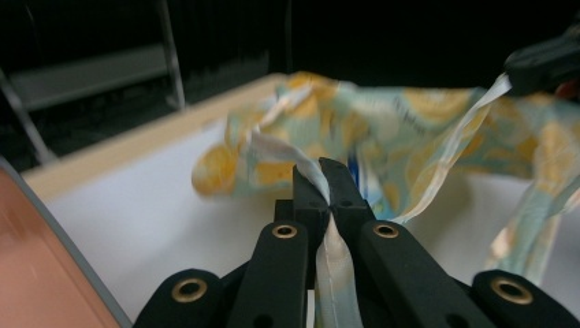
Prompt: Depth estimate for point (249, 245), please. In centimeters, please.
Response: 28 centimeters.

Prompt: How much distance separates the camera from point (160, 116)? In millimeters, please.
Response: 1842 millimeters.

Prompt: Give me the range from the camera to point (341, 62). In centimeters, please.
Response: 126 centimeters.

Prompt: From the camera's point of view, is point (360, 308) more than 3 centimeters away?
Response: Yep.

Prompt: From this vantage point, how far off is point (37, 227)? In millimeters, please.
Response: 268 millimeters.

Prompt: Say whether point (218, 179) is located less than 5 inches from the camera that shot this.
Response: Nope.

